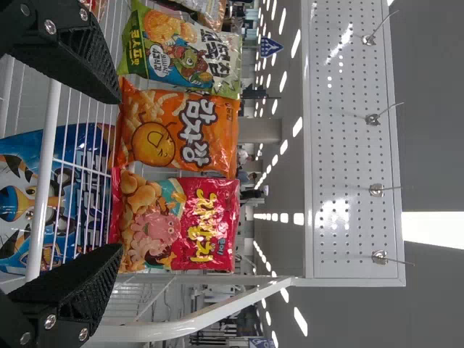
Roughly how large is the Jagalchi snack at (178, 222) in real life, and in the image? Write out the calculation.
Real span ≈ 22.8 cm
Edges: (112, 220), (237, 225)
Span in pixels = √((237 - 112)² + (225 - 220)²) = 125 px
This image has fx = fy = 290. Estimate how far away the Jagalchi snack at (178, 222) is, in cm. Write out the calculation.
Distance = focal length × real span / span in pixels = 290 × 22.8 / 125 = 52.9 cm
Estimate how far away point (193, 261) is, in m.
0.509
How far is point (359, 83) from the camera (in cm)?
59.4
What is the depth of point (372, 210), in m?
0.567
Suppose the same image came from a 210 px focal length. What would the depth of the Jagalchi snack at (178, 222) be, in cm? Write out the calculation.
Distance = focal length × real span / span in pixels = 210 × 22.8 / 125 = 38.3 cm
